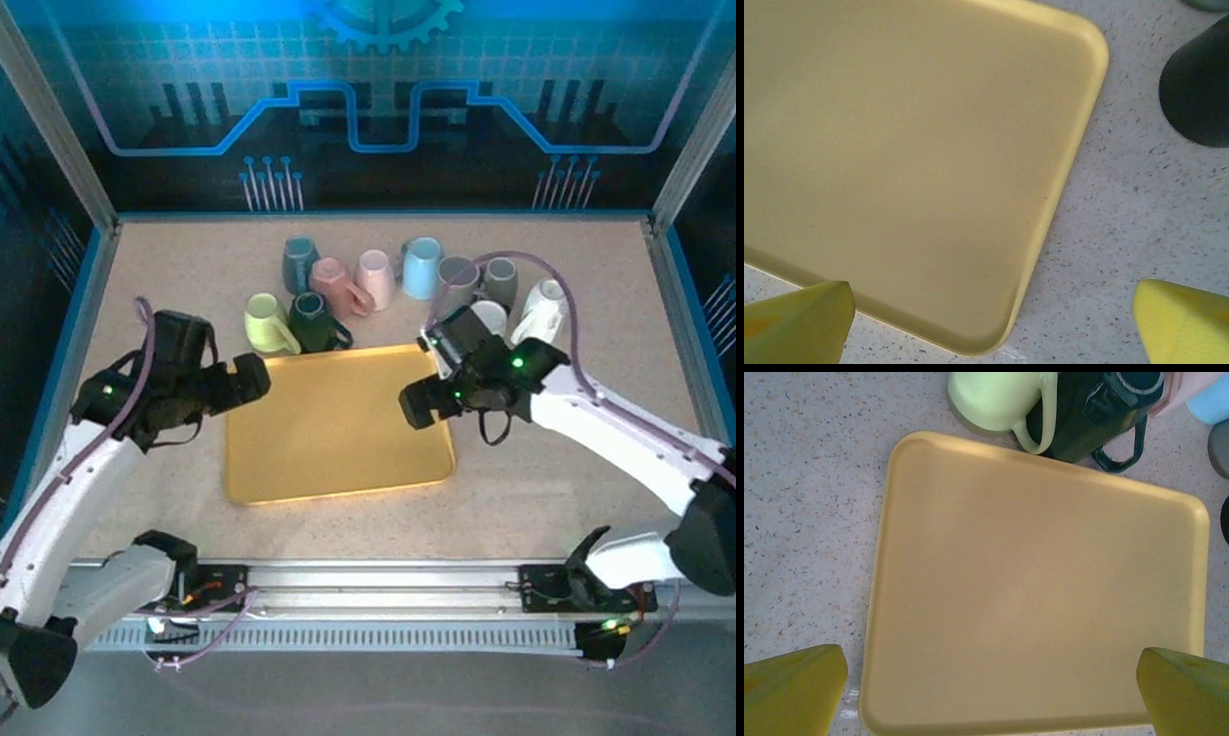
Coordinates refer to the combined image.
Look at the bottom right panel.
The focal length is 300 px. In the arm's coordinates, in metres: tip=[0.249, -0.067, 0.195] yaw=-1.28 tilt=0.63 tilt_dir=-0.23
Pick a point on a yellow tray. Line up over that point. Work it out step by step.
Yellow tray: at (1039, 600)
Going straight down, the gripper lands at: (923, 604)
Error right in the image ≈ 0.116 m
Error up in the image ≈ 0.002 m
Image right, in the arm's axes = (cos(yaw), sin(yaw)) = (cos(-1.28), sin(-1.28)) = (0.287, -0.958)
Image up, in the arm's axes = (-sin(yaw), cos(yaw)) = (0.958, 0.287)
Move = error right * image right + error up * image up = 0.116 * (0.287, -0.958) + 0.002 * (0.958, 0.287) = (0.035, -0.111) m
Target = tip + move = (0.249, -0.067) + (0.035, -0.111) = (0.284, -0.178) m
Distance to move = sqrt(0.035^2 + (-0.111)^2) = 0.116 m
Lined up before the move (within 0.02 m)? 0.116 >= 0.02, so no
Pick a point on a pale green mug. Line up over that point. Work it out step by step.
Pale green mug: at (998, 398)
Going straight down, the gripper lands at: (923, 604)
Error right in the image ≈ 0.050 m
Error up in the image ≈ 0.169 m
Image right, in the arm's axes = (cos(yaw), sin(yaw)) = (cos(-1.28), sin(-1.28)) = (0.287, -0.958)
Image up, in the arm's axes = (-sin(yaw), cos(yaw)) = (0.958, 0.287)
Move = error right * image right + error up * image up = 0.050 * (0.287, -0.958) + 0.169 * (0.958, 0.287) = (0.176, 0.001) m
Target = tip + move = (0.249, -0.067) + (0.176, 0.001) = (0.425, -0.066) m
Distance to move = sqrt(0.176^2 + 0.001^2) = 0.176 m
Lined up before the move (within 0.02 m)? 0.176 >= 0.02, so no
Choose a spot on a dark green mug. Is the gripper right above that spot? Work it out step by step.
Dark green mug: at (1085, 425)
Going straight down, the gripper lands at: (923, 604)
Error right in the image ≈ 0.121 m
Error up in the image ≈ 0.151 m
Image right, in the arm's axes = (cos(yaw), sin(yaw)) = (cos(-1.28), sin(-1.28)) = (0.287, -0.958)
Image up, in the arm's axes = (-sin(yaw), cos(yaw)) = (0.958, 0.287)
Move = error right * image right + error up * image up = 0.121 * (0.287, -0.958) + 0.151 * (0.958, 0.287) = (0.179, -0.073) m
Target = tip + move = (0.249, -0.067) + (0.179, -0.073) = (0.428, -0.140) m
Distance to move = sqrt(0.179^2 + (-0.073)^2) = 0.193 m
Lined up (within 0.02 m)? 0.193 >= 0.02, so no
